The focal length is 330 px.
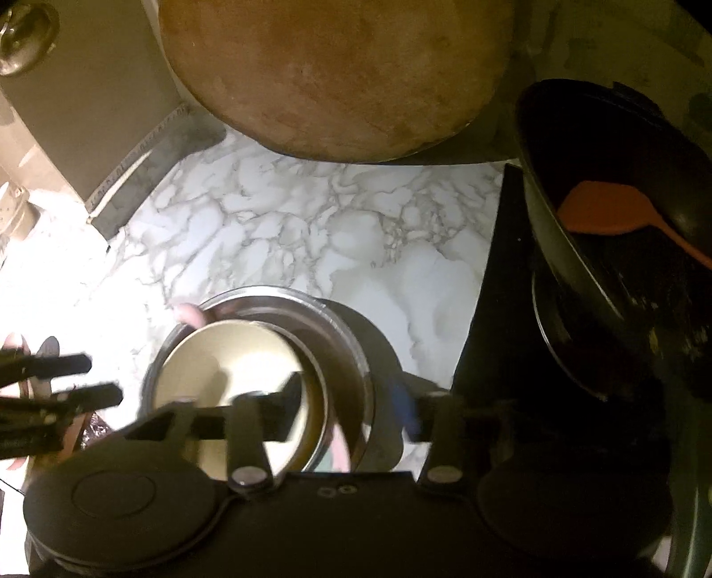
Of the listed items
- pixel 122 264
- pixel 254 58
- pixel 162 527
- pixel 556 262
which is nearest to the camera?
pixel 162 527

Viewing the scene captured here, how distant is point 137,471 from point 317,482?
3.6 centimetres

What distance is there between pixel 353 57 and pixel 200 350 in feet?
0.958

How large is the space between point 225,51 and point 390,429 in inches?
16.25

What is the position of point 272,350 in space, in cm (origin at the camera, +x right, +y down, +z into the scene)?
(-4.5, 2.7, 18.6)

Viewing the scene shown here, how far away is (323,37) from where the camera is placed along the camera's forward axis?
24.0 cm

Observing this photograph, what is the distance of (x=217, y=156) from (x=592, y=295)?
503 millimetres

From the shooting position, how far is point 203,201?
40.2cm

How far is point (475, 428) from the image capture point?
3.14 inches

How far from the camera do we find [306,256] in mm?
343

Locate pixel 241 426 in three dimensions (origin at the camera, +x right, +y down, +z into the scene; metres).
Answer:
(-0.027, 0.031, 0.075)

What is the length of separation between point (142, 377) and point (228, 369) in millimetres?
183

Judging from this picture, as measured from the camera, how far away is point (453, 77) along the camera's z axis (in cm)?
25.2

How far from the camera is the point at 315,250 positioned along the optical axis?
0.345 m

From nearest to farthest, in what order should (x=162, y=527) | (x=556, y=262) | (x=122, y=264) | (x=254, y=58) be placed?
(x=162, y=527) < (x=556, y=262) < (x=254, y=58) < (x=122, y=264)

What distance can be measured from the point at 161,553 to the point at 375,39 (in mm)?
348

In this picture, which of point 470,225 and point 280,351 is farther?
point 470,225

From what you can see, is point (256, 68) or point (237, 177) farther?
point (237, 177)

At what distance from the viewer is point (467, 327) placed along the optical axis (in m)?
0.292

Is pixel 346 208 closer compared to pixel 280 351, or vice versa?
pixel 280 351

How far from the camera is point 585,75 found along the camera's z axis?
0.889 ft

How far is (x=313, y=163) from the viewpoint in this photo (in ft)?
1.345

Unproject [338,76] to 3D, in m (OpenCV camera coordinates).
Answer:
(-0.012, -0.232, 0.282)
